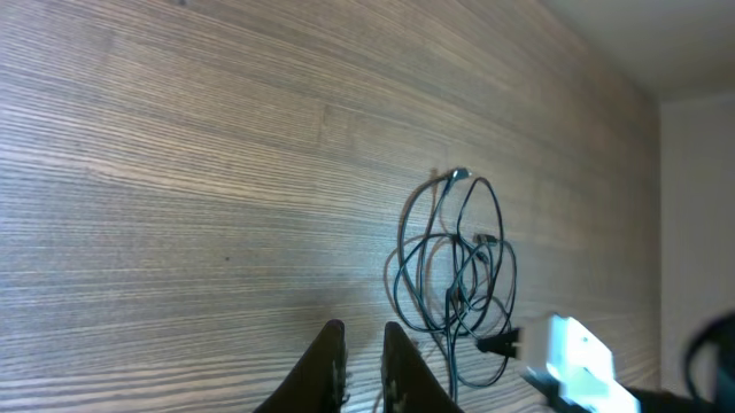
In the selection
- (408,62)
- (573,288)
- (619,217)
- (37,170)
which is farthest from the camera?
(619,217)

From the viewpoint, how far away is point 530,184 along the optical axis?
0.548 meters

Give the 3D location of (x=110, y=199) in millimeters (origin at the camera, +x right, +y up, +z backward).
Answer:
(-169, 6, -242)

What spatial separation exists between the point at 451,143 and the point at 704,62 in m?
0.682

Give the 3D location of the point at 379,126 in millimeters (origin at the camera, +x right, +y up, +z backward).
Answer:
(11, 83, -381)

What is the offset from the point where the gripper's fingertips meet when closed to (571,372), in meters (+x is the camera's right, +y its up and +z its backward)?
(0.118, -0.061, -0.118)

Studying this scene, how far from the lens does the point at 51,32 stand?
228 millimetres

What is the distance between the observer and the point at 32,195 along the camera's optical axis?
0.219 metres

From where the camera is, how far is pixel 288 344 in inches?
12.31

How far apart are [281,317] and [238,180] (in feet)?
0.386

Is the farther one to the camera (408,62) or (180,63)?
(408,62)

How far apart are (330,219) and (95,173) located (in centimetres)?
17.8

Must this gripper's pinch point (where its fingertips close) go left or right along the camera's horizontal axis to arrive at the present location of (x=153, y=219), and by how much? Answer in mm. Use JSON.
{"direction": "left", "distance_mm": 148}

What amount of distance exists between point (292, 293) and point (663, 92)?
0.998 meters

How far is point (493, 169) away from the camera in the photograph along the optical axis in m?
0.496

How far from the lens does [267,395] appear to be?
300mm

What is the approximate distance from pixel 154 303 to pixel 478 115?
411 mm

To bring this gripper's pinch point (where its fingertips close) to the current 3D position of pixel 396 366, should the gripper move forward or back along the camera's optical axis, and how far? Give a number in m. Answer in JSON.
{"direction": "back", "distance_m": 0.026}

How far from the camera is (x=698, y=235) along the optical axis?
2.769ft

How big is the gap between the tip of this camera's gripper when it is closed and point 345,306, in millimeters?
260

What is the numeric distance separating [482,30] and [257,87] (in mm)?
338

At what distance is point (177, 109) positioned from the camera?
0.268m

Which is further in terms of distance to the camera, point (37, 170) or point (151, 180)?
point (151, 180)

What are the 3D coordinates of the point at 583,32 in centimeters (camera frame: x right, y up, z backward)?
(39.4, 32.0, -67.3)

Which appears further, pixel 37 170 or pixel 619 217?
pixel 619 217

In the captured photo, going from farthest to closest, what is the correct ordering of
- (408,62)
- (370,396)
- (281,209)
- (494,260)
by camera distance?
1. (494,260)
2. (408,62)
3. (370,396)
4. (281,209)

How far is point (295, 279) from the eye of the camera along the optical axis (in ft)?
1.046
